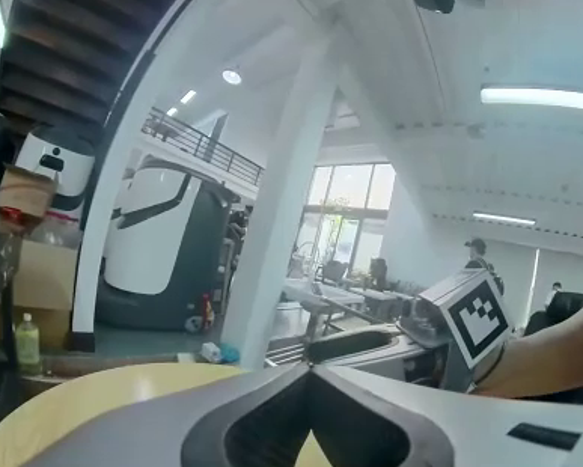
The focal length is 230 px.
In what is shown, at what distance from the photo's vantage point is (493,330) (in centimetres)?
14.4

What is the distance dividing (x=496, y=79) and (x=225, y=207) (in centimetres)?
267.1

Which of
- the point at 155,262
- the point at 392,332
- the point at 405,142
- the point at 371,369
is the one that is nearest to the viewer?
the point at 371,369

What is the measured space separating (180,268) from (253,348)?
0.68m

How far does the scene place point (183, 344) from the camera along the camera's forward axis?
125.4 centimetres

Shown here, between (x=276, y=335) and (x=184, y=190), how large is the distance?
4.407 feet

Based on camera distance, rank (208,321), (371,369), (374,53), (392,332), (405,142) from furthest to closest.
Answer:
(405,142) > (374,53) > (208,321) > (392,332) > (371,369)

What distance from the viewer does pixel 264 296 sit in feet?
4.40

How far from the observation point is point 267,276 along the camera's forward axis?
1.35 m

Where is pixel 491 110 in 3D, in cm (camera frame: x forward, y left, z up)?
(177.4, -212.7, 139.2)

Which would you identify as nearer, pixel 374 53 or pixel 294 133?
pixel 294 133

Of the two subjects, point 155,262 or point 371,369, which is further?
point 155,262

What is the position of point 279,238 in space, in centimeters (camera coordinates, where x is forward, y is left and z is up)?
(138.4, 7.4, -3.2)

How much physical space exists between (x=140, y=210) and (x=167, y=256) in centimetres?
32.0

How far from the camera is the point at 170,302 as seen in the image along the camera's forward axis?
134.0cm

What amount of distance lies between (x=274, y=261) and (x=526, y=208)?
4.79 meters

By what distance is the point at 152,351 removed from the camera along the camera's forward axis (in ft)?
3.49

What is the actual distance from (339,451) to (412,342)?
0.477 ft

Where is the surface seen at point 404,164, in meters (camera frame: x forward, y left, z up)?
(3.269, -1.762, 1.110)

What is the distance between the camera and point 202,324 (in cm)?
149.2

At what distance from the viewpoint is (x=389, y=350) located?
0.589ft

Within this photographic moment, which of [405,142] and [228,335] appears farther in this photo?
[405,142]

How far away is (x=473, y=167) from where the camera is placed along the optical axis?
9.511 ft
